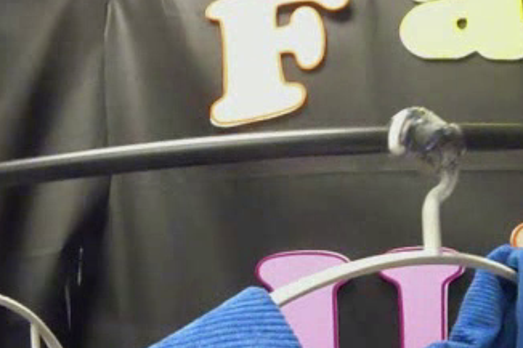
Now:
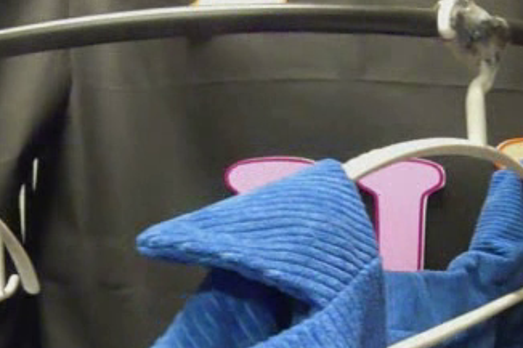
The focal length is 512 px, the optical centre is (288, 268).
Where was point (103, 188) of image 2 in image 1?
[142, 279]
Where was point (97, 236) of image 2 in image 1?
[137, 324]
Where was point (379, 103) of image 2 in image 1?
[398, 193]
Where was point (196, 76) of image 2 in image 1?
[226, 172]
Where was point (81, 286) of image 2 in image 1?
out of view
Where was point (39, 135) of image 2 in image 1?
[82, 227]
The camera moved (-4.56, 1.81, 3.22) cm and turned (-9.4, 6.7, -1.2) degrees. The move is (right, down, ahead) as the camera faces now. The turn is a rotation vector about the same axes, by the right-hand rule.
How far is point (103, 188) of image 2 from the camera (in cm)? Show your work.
Same point in image 1: (142, 279)
Lens distortion: too large to triangulate
Depth by eye ≈ 75.7 cm
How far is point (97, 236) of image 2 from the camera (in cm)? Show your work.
Same point in image 1: (137, 324)
Lens distortion: too large to triangulate
Depth by eye ≈ 76.9 cm
